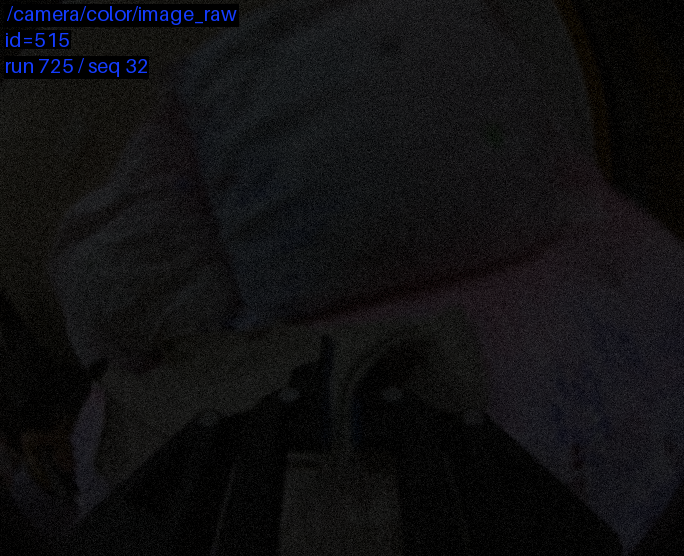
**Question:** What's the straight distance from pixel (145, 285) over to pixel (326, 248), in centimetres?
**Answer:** roughly 24.4 cm

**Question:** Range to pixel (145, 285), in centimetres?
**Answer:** roughly 26.9 cm

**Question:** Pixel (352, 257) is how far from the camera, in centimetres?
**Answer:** roughly 23.0 cm

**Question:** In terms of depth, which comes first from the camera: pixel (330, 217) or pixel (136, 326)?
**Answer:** pixel (330, 217)

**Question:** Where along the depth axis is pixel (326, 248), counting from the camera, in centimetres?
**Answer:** roughly 23.0 cm

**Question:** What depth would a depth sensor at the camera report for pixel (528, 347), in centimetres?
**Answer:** roughly 16.1 cm

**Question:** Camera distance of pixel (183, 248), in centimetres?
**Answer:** roughly 27.9 cm

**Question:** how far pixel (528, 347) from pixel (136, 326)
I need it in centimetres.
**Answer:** roughly 45.6 cm

